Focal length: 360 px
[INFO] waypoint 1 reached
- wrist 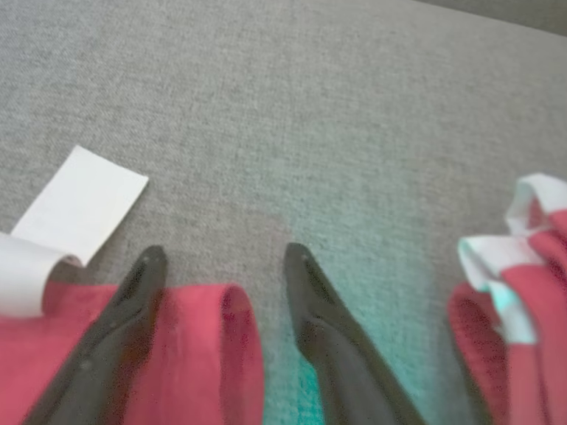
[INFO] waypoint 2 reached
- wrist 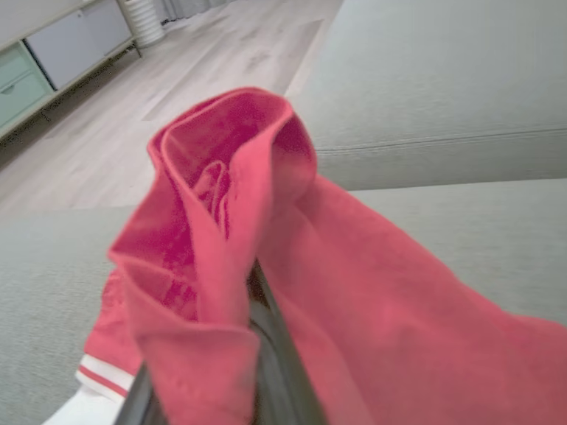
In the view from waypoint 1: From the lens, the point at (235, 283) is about 9.0 cm away.
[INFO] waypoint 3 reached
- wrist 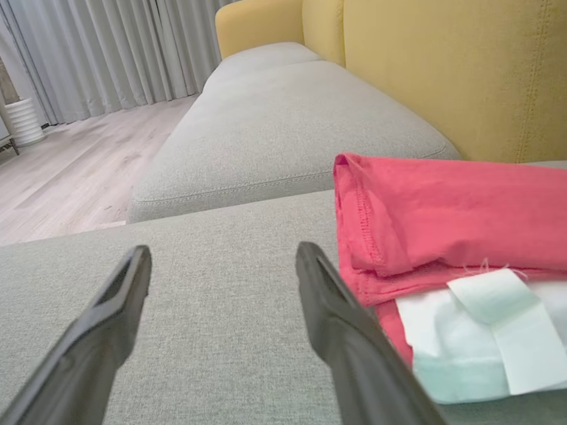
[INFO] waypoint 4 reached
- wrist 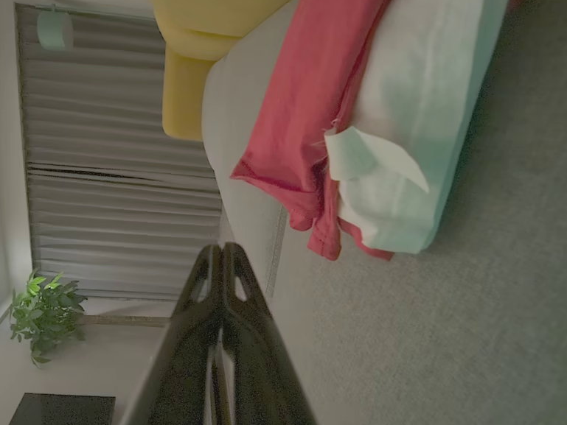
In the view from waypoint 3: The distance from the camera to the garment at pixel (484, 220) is 21.4 cm.
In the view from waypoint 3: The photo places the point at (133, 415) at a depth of 18.2 cm.
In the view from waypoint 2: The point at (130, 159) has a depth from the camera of 136.6 cm.
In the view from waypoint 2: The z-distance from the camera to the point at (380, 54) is 53.9 cm.
